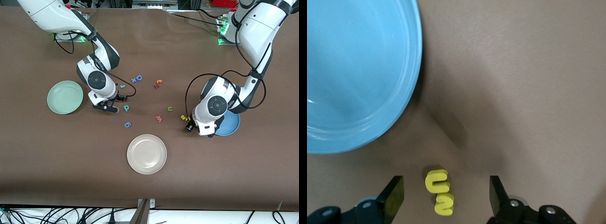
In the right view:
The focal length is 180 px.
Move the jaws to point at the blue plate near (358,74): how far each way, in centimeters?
left: 8 centimeters, then up: 10 centimeters
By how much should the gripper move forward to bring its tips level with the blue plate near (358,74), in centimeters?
1 centimeter
